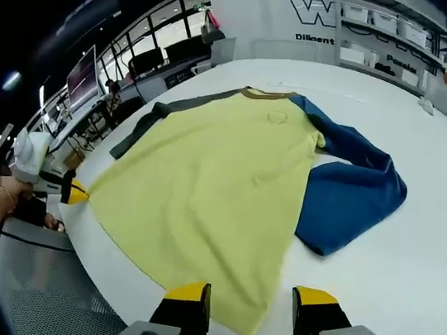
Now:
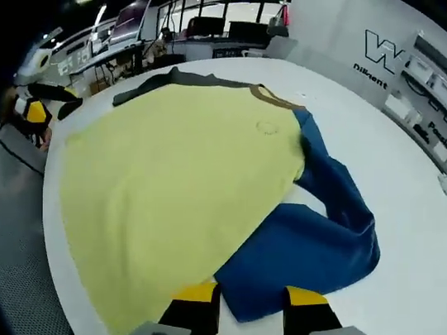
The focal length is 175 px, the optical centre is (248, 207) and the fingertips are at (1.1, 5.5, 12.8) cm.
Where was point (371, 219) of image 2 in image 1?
[389, 159]
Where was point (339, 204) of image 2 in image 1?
[360, 155]
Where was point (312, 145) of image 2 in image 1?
[322, 119]
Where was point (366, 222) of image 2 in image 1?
[386, 162]
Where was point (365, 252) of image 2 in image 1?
[394, 185]
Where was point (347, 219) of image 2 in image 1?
[370, 163]
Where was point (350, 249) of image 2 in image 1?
[382, 186]
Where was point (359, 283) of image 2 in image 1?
[399, 210]
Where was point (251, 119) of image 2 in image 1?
[260, 116]
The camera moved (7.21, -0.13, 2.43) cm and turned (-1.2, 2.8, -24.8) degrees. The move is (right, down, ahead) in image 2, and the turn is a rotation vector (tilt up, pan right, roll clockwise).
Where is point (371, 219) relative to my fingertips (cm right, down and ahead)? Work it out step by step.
In image 1: (389, 159)
Lens distortion: too large to triangulate
Estimated depth ~ 14.0 cm
Right of the camera ~ 12.1 cm
Down from the camera ~ 1.2 cm
From the fingertips = (right, down, depth) - fingertips = (12.1, 1.2, 14.0) - (1.1, 5.5, 12.8) = (11.0, -4.3, 1.2) cm
Is that point where the fingertips would close? no
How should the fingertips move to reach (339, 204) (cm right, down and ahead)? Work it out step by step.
In image 1: (360, 155)
Lens distortion: too large to triangulate
Estimated depth ~ 16.3 cm
Right of the camera ~ 9.4 cm
Down from the camera ~ -0.3 cm
From the fingertips = (right, down, depth) - fingertips = (9.4, -0.3, 16.3) - (1.1, 5.5, 12.8) = (8.3, -5.8, 3.5) cm
Is that point where the fingertips would close? no
